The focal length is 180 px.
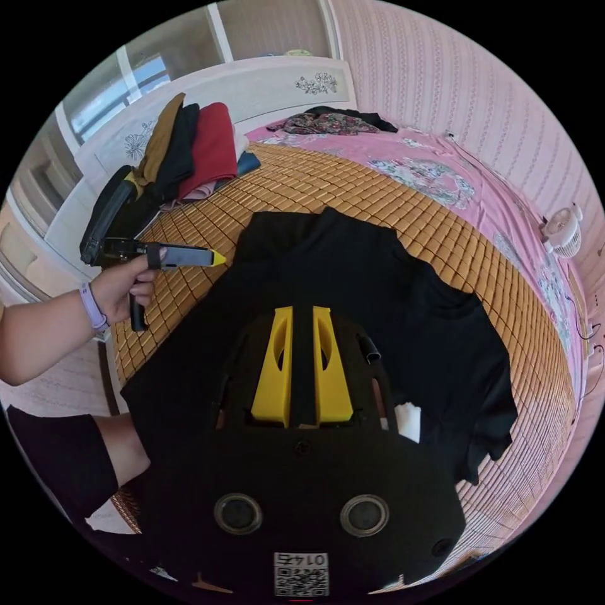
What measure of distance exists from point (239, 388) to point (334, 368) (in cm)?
4.1

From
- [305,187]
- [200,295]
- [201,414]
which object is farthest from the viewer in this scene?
[305,187]

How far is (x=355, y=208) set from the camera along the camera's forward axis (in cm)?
31.5

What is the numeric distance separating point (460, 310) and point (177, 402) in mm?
451

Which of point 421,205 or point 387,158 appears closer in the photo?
point 421,205

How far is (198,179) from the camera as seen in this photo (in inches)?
13.18

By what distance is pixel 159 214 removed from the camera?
430 millimetres

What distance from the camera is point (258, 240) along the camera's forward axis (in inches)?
11.77

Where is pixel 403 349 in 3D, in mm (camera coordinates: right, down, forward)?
(127, 53, 202)

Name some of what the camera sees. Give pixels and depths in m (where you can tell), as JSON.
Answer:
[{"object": "small fan", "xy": [563, 230]}, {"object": "floral garment", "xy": [328, 123]}, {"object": "pink sheet", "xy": [428, 170], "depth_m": 0.388}, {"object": "white board", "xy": [277, 85]}, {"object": "black short-sleeve shirt", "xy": [353, 277], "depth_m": 0.249}, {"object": "bamboo mat", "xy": [491, 252]}]

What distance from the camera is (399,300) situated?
0.227 m

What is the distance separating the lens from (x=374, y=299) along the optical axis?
233 millimetres

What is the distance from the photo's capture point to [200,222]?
1.176 feet

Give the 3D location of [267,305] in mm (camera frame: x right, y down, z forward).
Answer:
(-51, -4, 247)

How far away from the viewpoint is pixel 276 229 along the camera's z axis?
1.004ft

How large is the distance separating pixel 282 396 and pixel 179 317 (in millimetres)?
282

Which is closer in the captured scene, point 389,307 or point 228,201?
point 389,307

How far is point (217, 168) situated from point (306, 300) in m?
0.427
